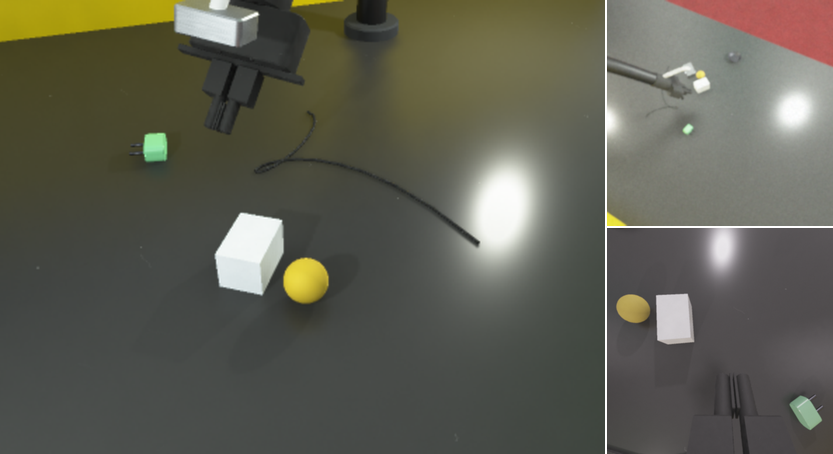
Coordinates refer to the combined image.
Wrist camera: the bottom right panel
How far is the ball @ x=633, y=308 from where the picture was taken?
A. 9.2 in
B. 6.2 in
B.
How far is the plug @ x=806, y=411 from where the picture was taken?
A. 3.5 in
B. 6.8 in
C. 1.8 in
B.
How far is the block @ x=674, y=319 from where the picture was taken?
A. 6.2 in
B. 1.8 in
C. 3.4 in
A.
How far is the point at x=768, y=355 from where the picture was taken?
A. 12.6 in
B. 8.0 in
B.
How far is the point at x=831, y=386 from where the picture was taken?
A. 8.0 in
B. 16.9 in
A.
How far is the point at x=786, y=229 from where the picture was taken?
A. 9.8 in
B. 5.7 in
A.
